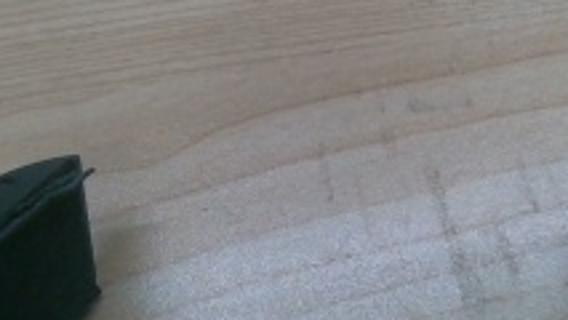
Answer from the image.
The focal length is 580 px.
Of the surface at (436, 1) and the surface at (390, 313), the one in front from the camera's view is the surface at (390, 313).
The z-distance from the camera to the surface at (161, 284) is 10.0 centimeters.
Straight-line distance, the surface at (390, 313) to the surface at (481, 129): 4.0 centimeters.
The camera sees the surface at (460, 121) at a depth of 11.1 centimeters.
The range from the camera to the surface at (513, 308) is 9.6 centimeters.
The surface at (481, 129) appears at a camera distance of 11.0 centimeters.
Between the surface at (161, 284) and the surface at (94, 198), the distance is 2.1 centimeters.
